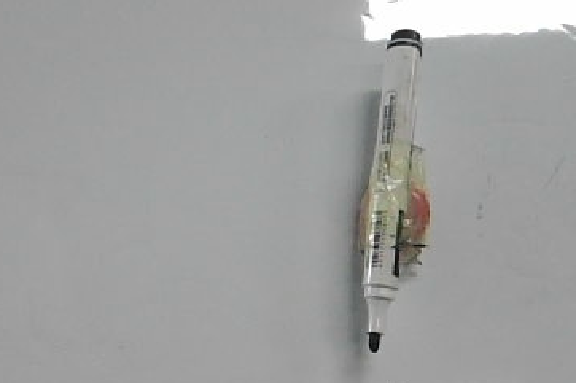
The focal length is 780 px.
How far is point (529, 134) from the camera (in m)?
0.350
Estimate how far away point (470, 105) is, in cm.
35.5
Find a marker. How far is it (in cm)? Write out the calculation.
Position in the image: (393, 186)
Edges: (372, 350), (404, 30)
Apparent size = sqrt((404 - 372)^2 + (350 - 30)^2) = 322 px
Real size: about 14.2 cm
Distance from the camera = focal length * real size / apparent size = 780 * 14.2 / 322 = 34.4 cm
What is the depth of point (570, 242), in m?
0.338
